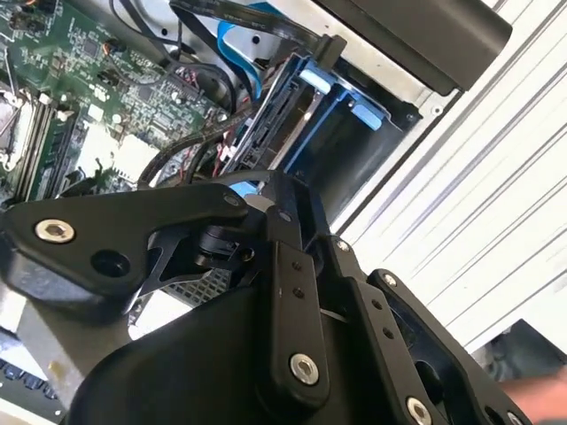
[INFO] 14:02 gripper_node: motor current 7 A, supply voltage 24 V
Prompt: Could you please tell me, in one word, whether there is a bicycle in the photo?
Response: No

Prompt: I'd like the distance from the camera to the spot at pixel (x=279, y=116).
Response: 7.4 inches

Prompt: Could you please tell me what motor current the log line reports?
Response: 7 A

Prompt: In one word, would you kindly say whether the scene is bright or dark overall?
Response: Bright

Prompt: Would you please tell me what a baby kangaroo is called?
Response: A joey

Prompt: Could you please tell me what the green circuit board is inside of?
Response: The green circuit board is inside an open computer case.

